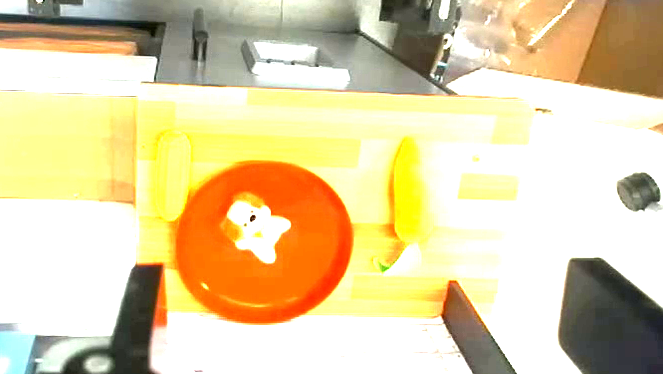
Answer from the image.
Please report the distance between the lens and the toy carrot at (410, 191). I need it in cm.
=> 70.9 cm
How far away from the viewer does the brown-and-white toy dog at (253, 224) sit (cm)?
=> 68.2 cm
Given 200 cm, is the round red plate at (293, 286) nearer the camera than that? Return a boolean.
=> True
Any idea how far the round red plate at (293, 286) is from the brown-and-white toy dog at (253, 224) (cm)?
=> 9.2 cm
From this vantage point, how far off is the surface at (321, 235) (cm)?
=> 72.6 cm
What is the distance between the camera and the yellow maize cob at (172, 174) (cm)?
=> 65.8 cm
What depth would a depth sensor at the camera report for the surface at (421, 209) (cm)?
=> 70.9 cm
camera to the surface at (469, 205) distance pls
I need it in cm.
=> 75.4 cm
